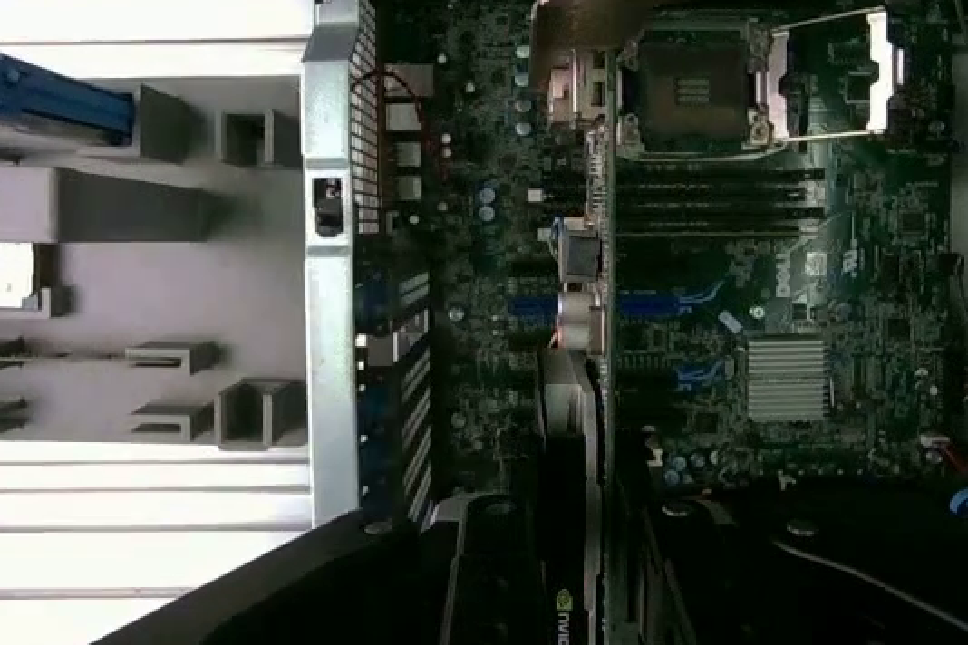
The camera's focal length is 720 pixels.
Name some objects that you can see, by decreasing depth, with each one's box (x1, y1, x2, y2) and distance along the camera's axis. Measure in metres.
1. black memory slot: [618, 199, 825, 226]; 0.389 m
2. black memory slot: [618, 181, 808, 205]; 0.389 m
3. black memory slot: [622, 161, 827, 187]; 0.389 m
4. silver heatsink: [747, 335, 828, 422]; 0.388 m
5. metal CPU socket: [640, 43, 750, 140]; 0.387 m

